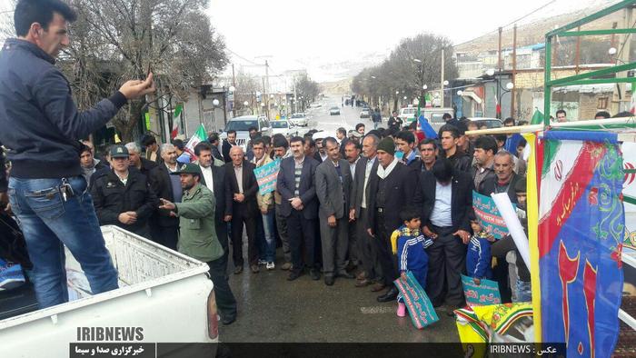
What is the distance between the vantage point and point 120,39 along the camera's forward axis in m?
18.7

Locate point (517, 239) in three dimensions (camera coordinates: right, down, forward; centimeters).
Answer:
(124, 37, 280)

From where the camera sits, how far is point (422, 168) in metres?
5.70

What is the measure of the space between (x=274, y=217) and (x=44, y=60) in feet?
15.5

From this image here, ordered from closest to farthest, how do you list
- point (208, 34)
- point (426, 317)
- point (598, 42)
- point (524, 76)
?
point (598, 42) < point (426, 317) < point (208, 34) < point (524, 76)

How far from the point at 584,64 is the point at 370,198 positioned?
2.76 meters

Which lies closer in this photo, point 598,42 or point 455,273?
point 598,42

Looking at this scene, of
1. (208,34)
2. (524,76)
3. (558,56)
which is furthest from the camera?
(524,76)

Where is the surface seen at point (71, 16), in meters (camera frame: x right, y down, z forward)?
(-1.34, -0.88, 2.45)

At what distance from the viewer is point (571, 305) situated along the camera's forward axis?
2.18 m

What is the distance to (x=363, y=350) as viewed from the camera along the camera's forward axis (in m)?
4.30

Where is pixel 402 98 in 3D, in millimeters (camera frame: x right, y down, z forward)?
(11556, -10938, 61531)

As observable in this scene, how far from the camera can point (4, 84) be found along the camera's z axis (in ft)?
7.34

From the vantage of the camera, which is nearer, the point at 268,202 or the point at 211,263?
the point at 211,263

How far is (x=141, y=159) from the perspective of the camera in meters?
5.91

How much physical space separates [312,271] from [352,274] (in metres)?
0.56

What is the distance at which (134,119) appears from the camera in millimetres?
19016

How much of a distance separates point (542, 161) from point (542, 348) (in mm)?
1082

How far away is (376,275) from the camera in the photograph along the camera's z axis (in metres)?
6.02

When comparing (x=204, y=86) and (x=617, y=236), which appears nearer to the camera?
(x=617, y=236)

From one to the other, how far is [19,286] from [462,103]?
3982 centimetres

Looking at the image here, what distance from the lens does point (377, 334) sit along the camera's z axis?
460 centimetres

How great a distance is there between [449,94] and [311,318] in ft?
139
